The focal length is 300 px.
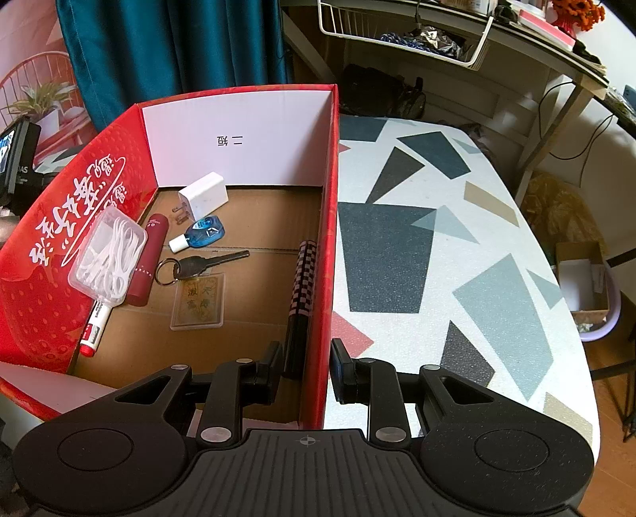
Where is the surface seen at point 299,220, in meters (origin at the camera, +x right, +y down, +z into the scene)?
(-0.007, -0.058, 0.301)

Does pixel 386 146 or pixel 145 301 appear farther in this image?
pixel 386 146

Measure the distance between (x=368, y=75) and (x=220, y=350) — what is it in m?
0.95

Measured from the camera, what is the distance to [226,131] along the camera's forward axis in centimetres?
28.1

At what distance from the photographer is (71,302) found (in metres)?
0.20

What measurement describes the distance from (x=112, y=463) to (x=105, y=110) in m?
0.71

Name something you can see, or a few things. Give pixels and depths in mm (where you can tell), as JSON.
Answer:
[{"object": "red box", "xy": [326, 199]}, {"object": "key", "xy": [199, 265], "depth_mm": 271}, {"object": "small blue bottle", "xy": [203, 233], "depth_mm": 280}, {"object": "white charger", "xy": [205, 195], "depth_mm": 292}, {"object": "dark red tube", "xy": [147, 259], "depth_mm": 260}]

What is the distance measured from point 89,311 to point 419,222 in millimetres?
355

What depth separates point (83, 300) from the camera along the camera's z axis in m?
0.22

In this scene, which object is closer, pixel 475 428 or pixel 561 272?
pixel 475 428

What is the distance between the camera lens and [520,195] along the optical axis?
2.278 ft

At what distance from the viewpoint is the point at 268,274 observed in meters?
0.26

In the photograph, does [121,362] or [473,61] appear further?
[473,61]

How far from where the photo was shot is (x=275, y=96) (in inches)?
9.96

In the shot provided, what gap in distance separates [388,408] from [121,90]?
693 mm

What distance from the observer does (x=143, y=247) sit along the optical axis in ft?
0.86

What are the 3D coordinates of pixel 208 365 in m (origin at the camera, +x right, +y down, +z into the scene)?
(-0.076, 0.067, 0.214)

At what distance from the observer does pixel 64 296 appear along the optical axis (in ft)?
0.62
